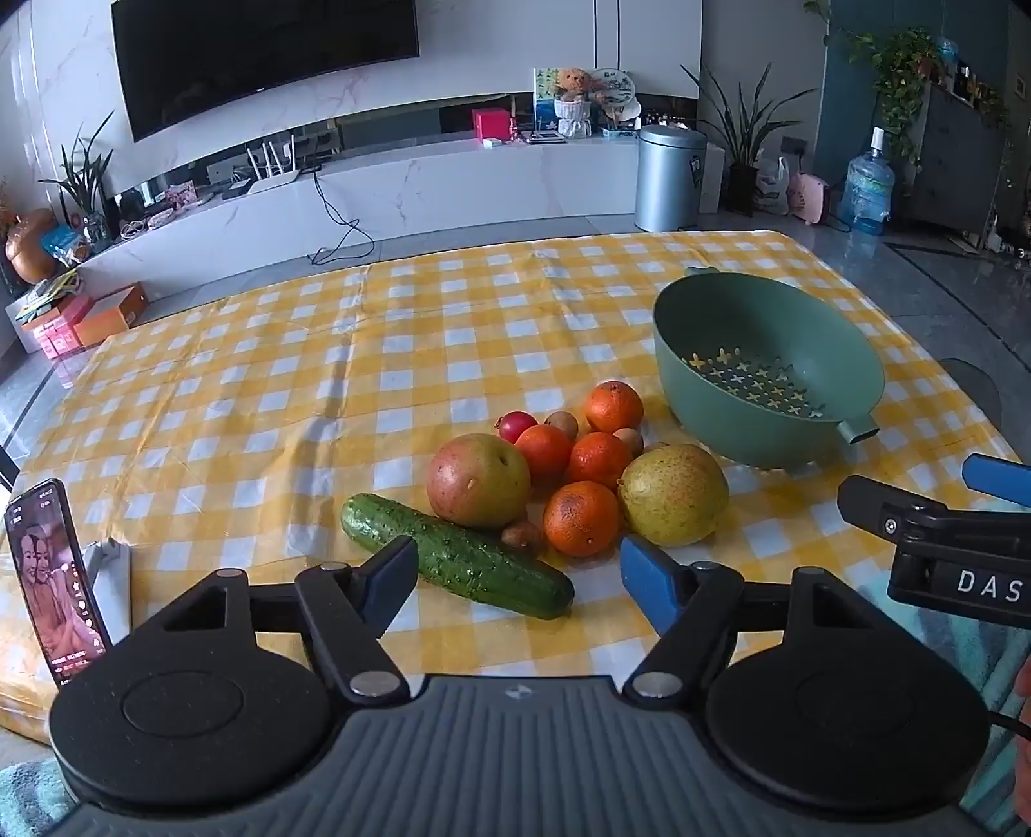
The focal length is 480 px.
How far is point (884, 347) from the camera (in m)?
0.45
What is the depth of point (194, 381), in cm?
45.1
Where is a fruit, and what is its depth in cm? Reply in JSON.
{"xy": [674, 495], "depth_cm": 25.9}
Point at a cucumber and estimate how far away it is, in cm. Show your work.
Position in the image: (470, 564)
Edges: (443, 587), (467, 529)
Apparent size = sqrt((467 - 443)**2 + (587 - 529)**2) = 63 px
Physical size ~ 3.6 cm
Depth = focal length * physical size / apparent size = 480 * 3.6 / 63 = 27.4 cm
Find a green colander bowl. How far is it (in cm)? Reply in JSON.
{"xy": [767, 376], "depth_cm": 41.5}
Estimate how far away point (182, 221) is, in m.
1.39
